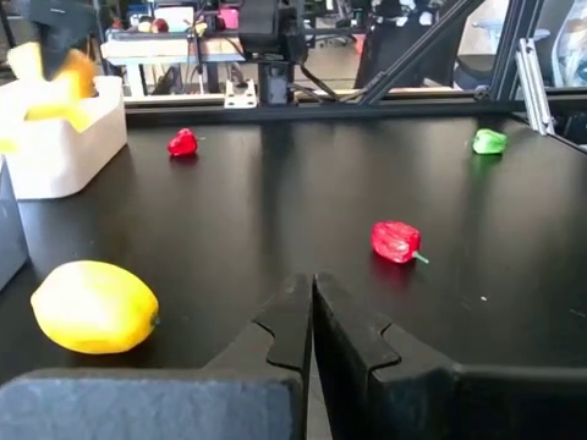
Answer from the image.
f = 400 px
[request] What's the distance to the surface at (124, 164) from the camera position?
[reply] I'd say 458 mm.
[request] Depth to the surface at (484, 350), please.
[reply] I'd say 230 mm.
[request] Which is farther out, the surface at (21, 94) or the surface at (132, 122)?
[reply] Probably the surface at (132, 122).
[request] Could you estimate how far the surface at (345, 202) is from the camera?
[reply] It's roughly 381 mm from the lens.
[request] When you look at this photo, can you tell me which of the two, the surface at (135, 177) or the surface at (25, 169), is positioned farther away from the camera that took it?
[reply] The surface at (135, 177) is farther.
